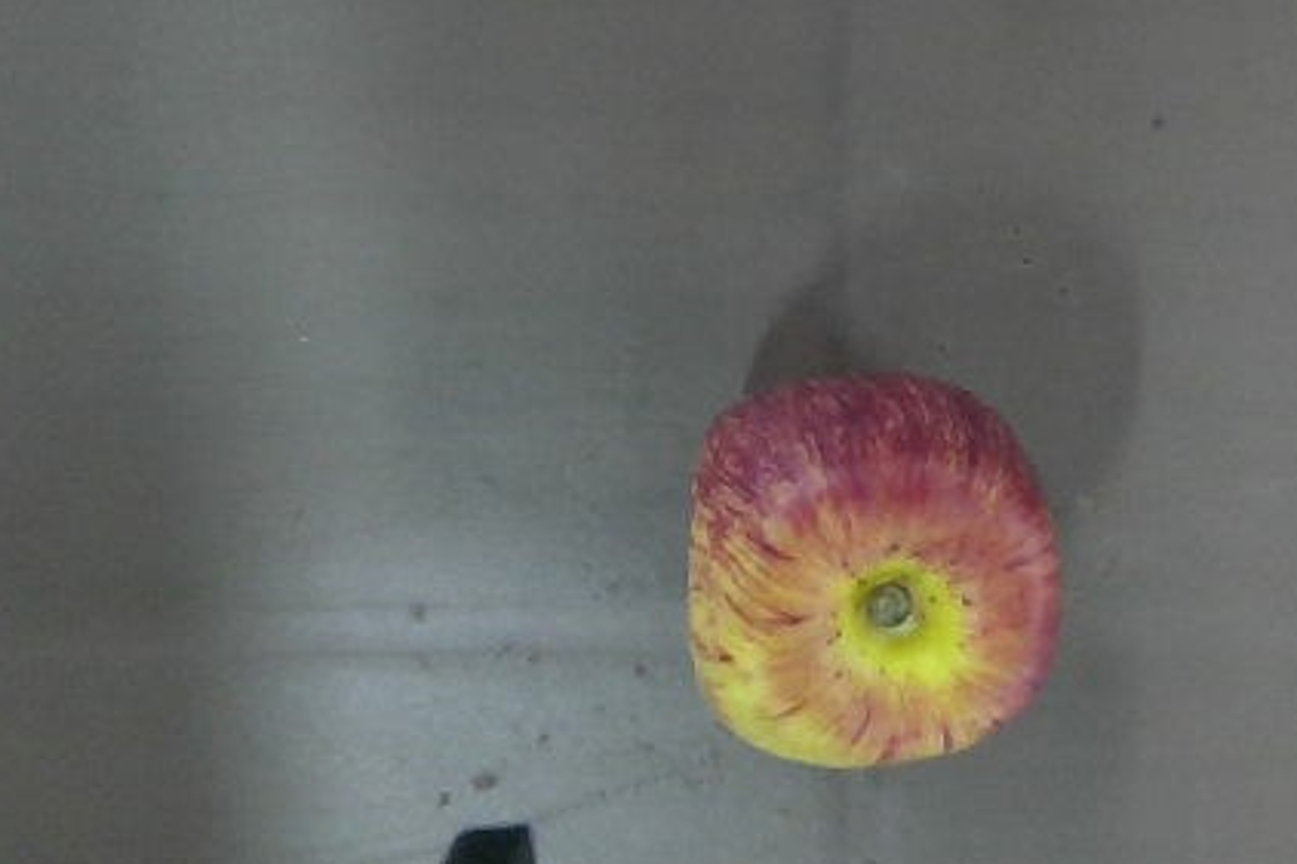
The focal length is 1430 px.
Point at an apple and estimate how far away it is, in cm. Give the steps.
Position in the image: (874, 573)
Opposite edges: (874, 376), (874, 764)
Size in pixels = 764 - 376 = 388 px
Real size: about 6.6 cm
Depth = focal length * real size / size in pixels = 1430 * 6.6 / 388 = 24.3 cm
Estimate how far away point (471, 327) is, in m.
0.290
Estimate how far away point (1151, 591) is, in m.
0.301
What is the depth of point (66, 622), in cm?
30.1
